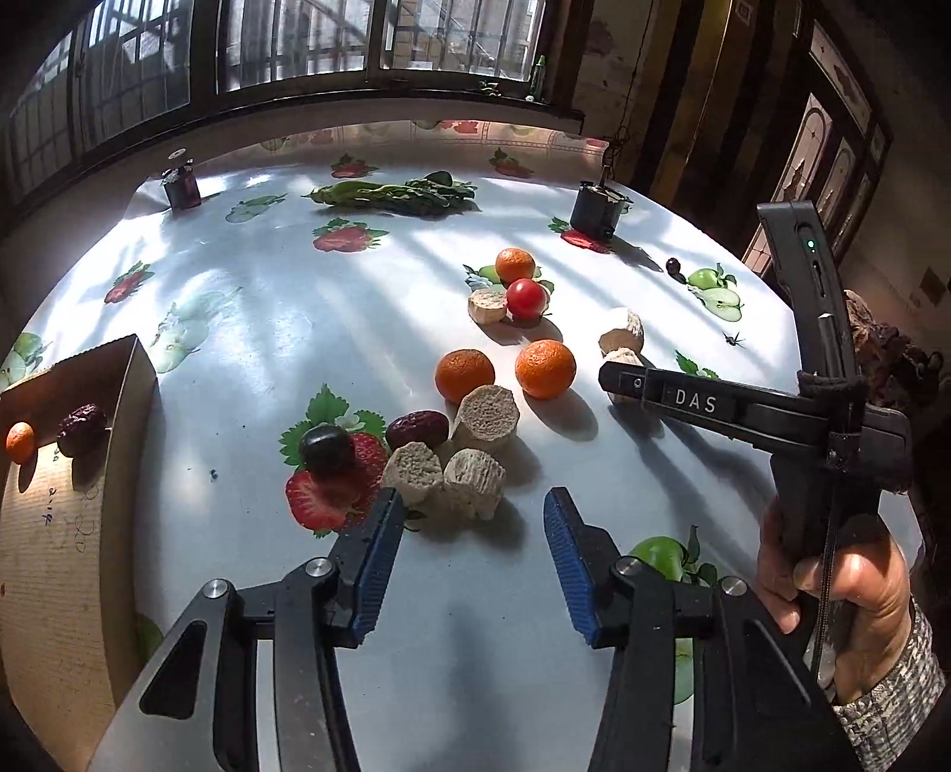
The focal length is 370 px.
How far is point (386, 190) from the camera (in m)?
0.36
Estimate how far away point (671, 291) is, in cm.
34.2
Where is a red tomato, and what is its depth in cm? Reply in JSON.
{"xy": [526, 299], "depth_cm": 24.6}
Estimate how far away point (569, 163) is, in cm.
56.1
